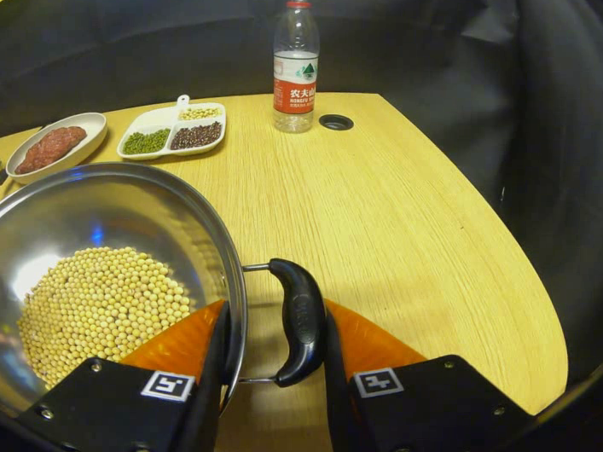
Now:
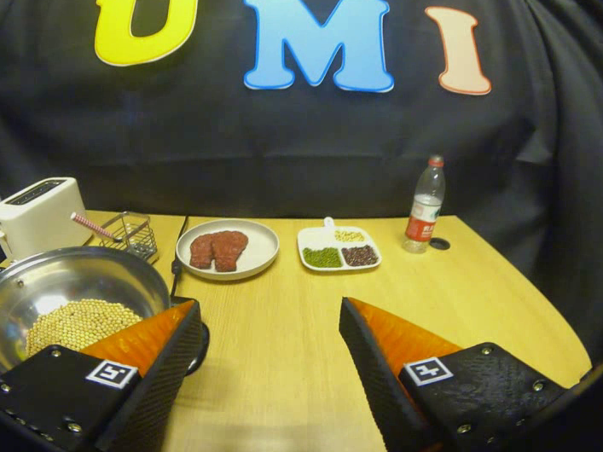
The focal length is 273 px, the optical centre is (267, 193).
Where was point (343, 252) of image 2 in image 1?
[178, 132]
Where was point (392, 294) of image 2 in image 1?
[219, 184]
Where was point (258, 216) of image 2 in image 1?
[112, 108]
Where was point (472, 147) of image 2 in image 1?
[388, 8]
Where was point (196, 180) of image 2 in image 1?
[53, 85]
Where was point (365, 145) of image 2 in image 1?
[224, 7]
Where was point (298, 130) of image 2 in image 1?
[141, 6]
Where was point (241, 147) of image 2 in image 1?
[86, 38]
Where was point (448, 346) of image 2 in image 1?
on the gripper
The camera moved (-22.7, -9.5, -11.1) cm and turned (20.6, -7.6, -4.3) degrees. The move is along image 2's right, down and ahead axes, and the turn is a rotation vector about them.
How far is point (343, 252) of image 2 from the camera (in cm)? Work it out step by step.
Match in image 1: (178, 132)
Lens distortion: too large to triangulate
Depth by eye ~ 51.7 cm
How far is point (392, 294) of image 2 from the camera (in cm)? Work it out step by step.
Match in image 1: (219, 184)
Lens distortion: too large to triangulate
Depth by eye ~ 39.9 cm
